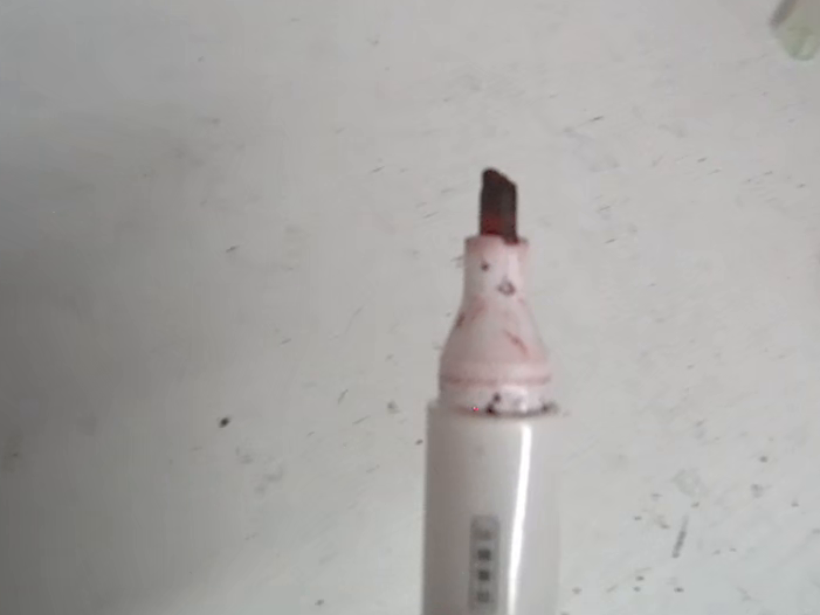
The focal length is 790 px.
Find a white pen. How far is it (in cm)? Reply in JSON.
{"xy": [491, 499], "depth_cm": 8.0}
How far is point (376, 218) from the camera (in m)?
0.20
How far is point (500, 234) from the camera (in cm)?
9.1
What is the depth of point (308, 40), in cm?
21.0
